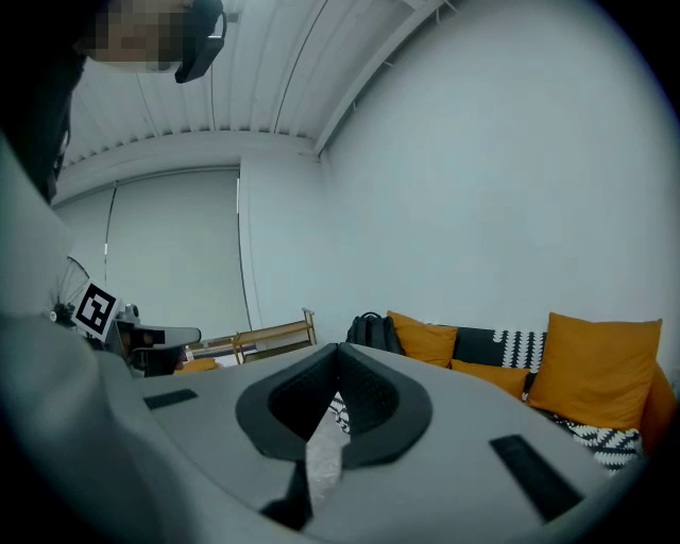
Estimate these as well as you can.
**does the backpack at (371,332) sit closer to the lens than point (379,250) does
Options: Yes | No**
Yes

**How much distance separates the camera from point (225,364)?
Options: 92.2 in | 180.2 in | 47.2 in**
47.2 in

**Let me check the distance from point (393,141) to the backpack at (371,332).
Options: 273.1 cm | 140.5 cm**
140.5 cm

